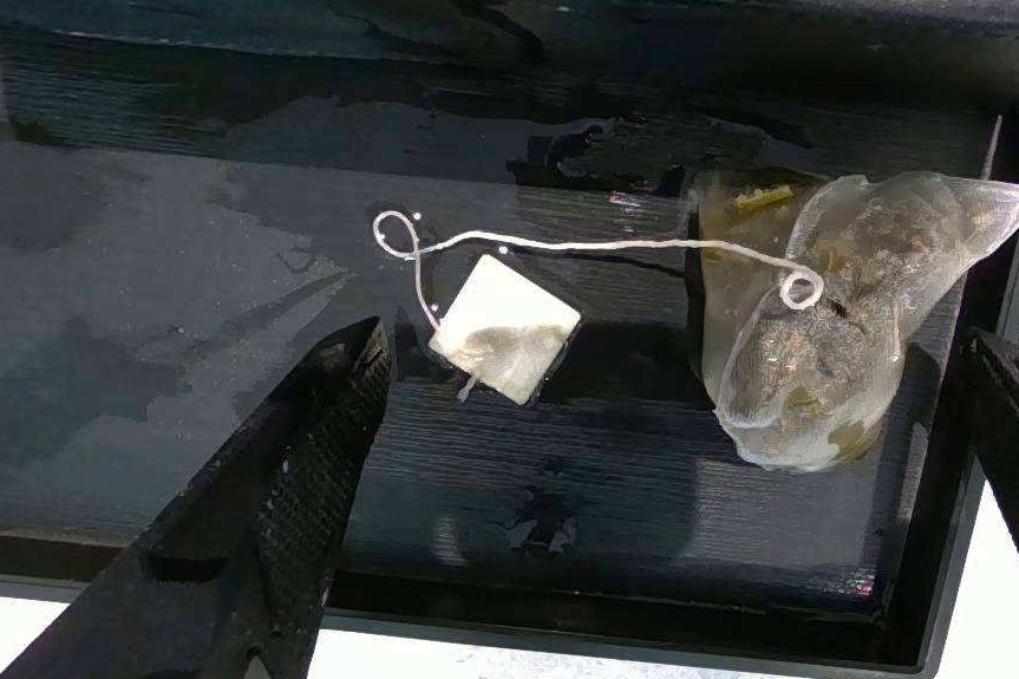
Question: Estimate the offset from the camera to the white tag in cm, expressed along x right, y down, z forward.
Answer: [-2.0, -1.2, 14.4]

